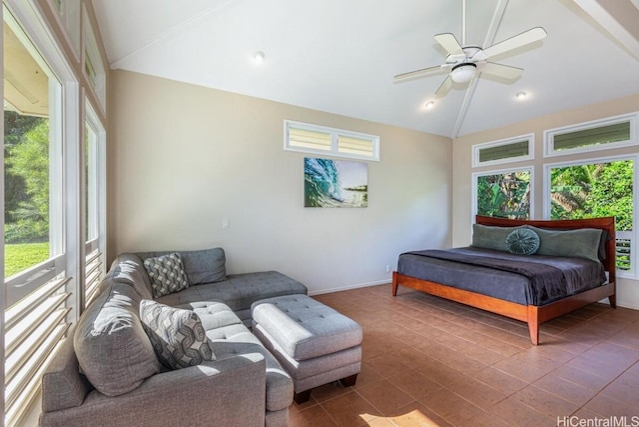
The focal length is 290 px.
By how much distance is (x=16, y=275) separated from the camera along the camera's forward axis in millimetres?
1211

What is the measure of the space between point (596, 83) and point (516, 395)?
4.37 metres

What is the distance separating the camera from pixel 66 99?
1813mm

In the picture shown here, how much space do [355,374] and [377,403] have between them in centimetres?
24

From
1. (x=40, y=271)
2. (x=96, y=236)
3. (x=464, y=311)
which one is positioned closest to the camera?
(x=40, y=271)

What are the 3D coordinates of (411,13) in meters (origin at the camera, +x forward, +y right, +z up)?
(3.43, 1.08, 2.34)

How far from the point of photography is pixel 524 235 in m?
4.38

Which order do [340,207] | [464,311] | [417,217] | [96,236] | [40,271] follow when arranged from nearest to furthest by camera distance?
1. [40,271]
2. [96,236]
3. [464,311]
4. [340,207]
5. [417,217]

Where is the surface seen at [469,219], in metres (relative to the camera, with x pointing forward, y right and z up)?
(5.91, 3.04, -0.12)

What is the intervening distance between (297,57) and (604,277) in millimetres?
4921

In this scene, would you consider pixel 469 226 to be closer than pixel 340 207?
No

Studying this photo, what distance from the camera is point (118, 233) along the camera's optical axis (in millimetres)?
3309

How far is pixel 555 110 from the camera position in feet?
15.3

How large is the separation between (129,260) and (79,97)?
1517 millimetres

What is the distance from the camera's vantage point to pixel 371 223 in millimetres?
5098

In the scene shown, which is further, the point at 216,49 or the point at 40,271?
the point at 216,49

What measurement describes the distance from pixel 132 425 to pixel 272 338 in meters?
1.12

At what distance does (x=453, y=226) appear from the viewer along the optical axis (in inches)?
243

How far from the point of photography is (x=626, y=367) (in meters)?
2.48

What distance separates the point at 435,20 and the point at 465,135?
115 inches

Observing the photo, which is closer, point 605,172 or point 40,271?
point 40,271

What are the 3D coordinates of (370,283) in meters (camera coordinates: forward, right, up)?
(5.10, 0.90, -1.22)

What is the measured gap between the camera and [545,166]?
480 cm
